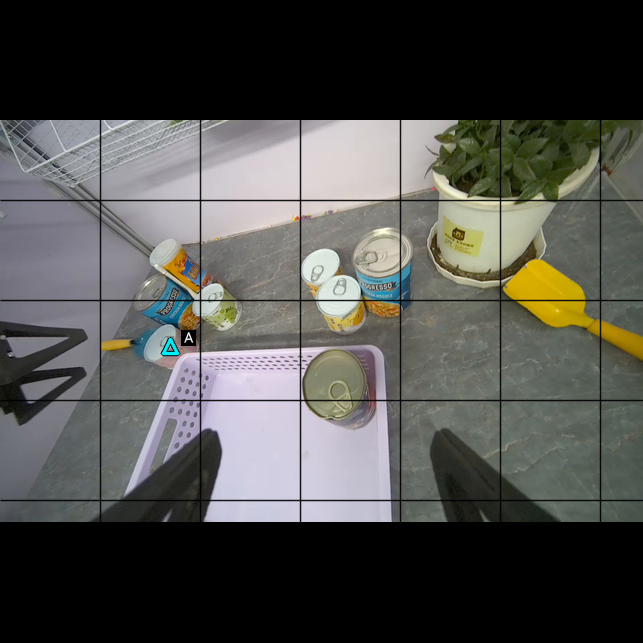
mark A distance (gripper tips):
443 millimetres
